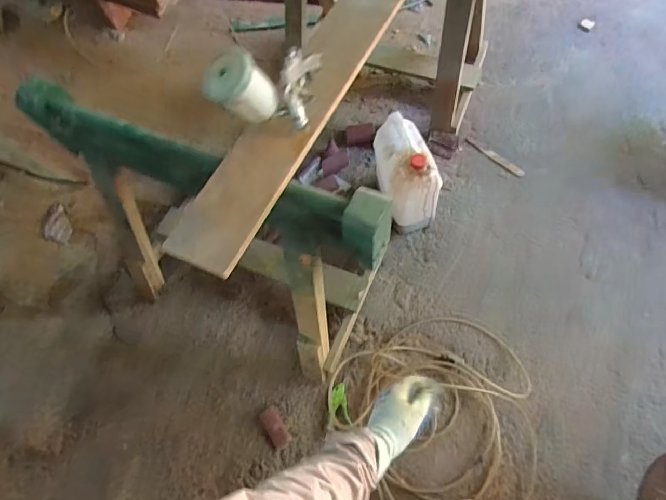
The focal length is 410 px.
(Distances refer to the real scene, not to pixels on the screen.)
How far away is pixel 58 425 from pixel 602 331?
1700mm

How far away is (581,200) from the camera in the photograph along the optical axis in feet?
4.504

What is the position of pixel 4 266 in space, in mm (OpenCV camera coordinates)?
(-1233, 61, 1540)

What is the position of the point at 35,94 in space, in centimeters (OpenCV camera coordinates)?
(-61.1, -31.9, 84.0)

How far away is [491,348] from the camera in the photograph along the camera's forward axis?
1.248m

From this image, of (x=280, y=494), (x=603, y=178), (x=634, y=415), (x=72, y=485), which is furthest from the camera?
(x=603, y=178)

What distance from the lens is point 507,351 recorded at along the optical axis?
4.049 feet

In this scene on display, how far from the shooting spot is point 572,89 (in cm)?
151.5

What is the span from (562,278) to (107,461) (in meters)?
1.530

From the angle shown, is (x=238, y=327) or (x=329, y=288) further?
(x=238, y=327)

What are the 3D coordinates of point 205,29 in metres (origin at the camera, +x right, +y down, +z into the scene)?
(-0.540, -0.935, 1.737)

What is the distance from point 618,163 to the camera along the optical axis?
4.716 feet

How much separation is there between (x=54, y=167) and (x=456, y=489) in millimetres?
1750

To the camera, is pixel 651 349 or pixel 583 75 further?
pixel 583 75

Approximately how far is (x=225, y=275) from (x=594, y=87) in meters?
1.544

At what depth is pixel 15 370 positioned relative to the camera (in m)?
1.343

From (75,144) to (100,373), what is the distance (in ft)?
2.496

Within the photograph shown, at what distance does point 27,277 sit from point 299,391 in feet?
3.701

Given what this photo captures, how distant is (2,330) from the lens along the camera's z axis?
1469 mm

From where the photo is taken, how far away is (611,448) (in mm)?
1119

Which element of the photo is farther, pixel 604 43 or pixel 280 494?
pixel 604 43

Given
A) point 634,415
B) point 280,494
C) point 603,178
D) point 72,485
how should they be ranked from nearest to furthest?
point 280,494, point 634,415, point 72,485, point 603,178

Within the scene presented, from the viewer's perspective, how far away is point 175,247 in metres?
0.722
